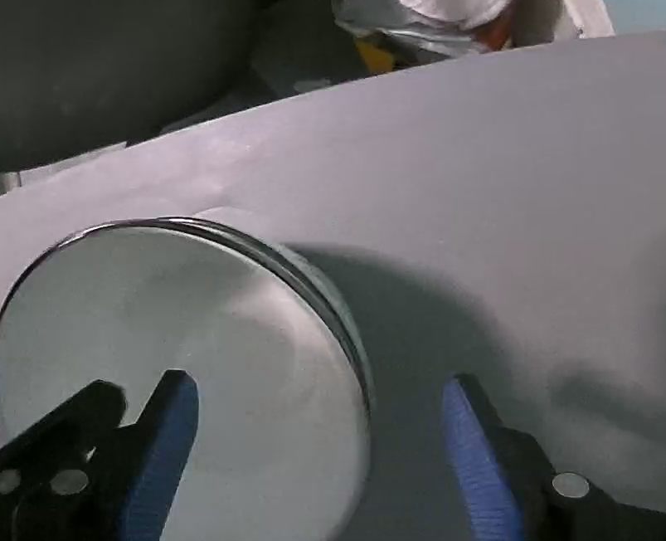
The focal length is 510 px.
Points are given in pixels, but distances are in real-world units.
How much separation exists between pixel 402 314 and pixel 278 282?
0.081m

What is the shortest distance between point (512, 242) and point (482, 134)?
0.129 ft

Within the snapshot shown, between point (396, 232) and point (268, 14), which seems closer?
point (396, 232)

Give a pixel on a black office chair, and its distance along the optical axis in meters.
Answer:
(89, 35), 0.438 meters

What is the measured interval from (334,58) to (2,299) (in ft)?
2.263

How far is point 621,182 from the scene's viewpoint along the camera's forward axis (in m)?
0.160

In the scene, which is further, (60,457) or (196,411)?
(196,411)

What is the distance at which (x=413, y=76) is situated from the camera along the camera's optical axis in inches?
6.80

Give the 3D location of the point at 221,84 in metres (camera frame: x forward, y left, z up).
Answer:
(0.440, 0.101, 0.171)

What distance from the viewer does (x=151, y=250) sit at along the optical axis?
126 millimetres

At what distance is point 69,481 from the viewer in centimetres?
7.0

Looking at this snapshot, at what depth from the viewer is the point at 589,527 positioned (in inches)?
2.52

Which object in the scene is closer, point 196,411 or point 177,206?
point 196,411

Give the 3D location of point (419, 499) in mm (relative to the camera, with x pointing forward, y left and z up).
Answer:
(194, -36, -94)

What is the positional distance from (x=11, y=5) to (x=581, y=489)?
0.668m

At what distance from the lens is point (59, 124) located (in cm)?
46.5

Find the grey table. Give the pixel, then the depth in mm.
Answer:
(587,183), 163 mm

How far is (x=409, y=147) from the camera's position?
177mm

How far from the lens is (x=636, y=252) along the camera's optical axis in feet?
0.531
